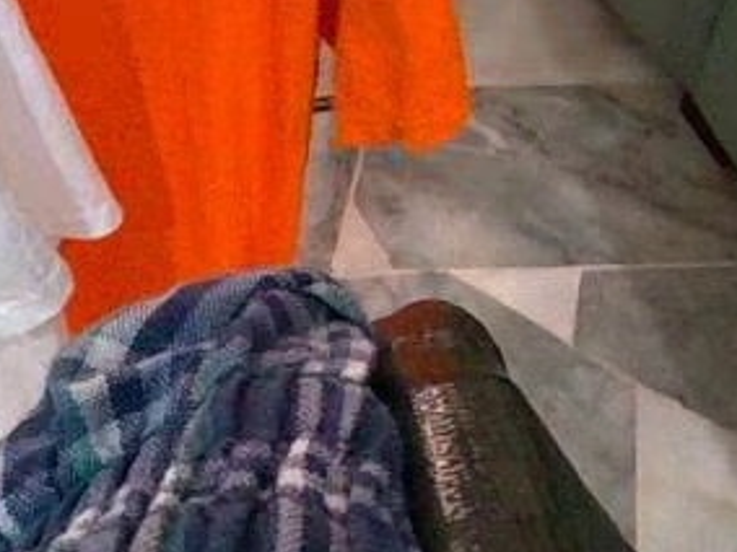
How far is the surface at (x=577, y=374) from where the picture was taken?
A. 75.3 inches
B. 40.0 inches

B

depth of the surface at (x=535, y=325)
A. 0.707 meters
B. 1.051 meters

B

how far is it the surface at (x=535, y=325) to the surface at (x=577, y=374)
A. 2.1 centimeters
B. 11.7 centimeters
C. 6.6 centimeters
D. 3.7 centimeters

C

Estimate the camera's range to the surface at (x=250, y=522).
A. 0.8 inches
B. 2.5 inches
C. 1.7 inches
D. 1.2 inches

B

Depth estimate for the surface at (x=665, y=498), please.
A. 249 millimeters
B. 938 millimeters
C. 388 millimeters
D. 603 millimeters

B

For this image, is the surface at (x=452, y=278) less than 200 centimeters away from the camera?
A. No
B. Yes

B

